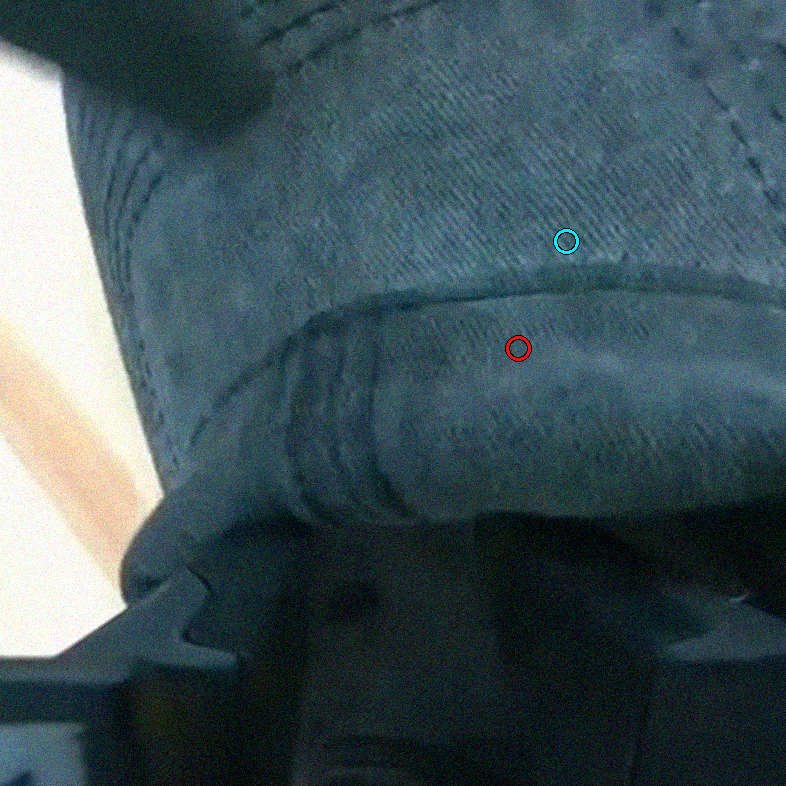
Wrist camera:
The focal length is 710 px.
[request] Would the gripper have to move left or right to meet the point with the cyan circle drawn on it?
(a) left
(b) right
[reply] b
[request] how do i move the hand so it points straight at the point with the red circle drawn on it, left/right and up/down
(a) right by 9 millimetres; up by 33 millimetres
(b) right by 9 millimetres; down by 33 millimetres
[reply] a
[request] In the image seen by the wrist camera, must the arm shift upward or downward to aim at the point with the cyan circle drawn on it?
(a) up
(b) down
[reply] a
